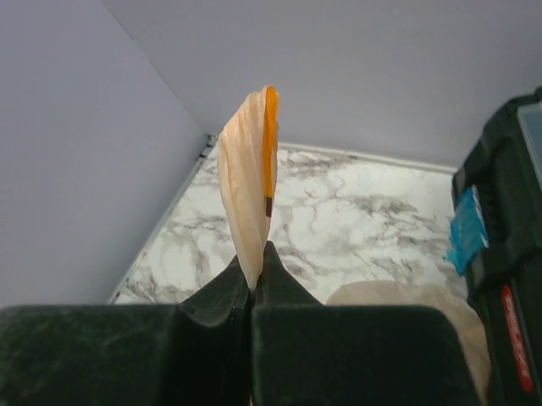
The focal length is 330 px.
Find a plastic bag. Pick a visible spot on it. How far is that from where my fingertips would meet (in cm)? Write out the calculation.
Where the fingertips would meet: at (259, 248), depth ~ 14.9 cm
Plastic bag: at (247, 139), depth ~ 9.4 cm
Forward = object depth - fingertip depth = 9.4 - 14.9 = -5.5 cm
Right of the fingertips ~ -0.1 cm
Down from the fingertips ~ -3.8 cm
Distance = sqrt(forward**2 + right**2 + down**2) = sqrt((-5.5)**2 + (-0.1)**2 + (-3.8)**2) = 6.7 cm
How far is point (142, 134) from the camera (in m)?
0.646
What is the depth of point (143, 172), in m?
0.665
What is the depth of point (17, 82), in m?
0.466
